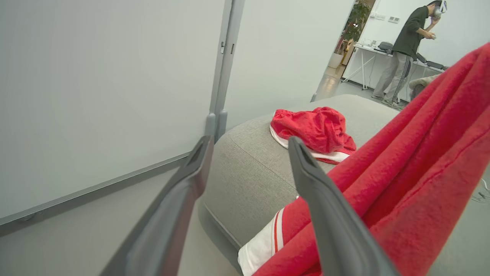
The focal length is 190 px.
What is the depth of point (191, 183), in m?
0.083
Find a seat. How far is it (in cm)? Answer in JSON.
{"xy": [248, 168], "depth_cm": 39.6}
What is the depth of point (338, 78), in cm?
362.1
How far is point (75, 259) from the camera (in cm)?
42.2
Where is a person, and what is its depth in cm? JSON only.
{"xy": [405, 49], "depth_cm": 229.5}
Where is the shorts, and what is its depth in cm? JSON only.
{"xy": [314, 130], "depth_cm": 37.7}
